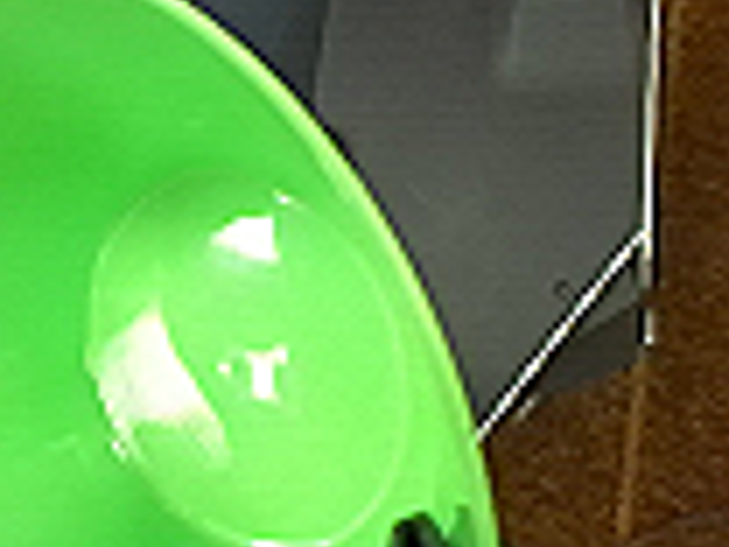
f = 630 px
How far does the wide lime-green bowl at (115, 305) sit from the point at (164, 45)? It comes to 82mm.
The point at (571, 347) and the wide lime-green bowl at (115, 305): which of them is farther from the lens? The point at (571, 347) is more distant.
Next: the point at (164, 45) or the point at (725, 459), which is closer to the camera? The point at (164, 45), I think.
Is the point at (599, 150) located more distant from the camera compared to the point at (704, 150)? no
Camera distance of the point at (522, 298)? 378mm, roughly.
the point at (438, 234) further than 200mm from cam yes
Please determine how far apart the point at (522, 298) and the point at (599, 150) are. About 101mm.
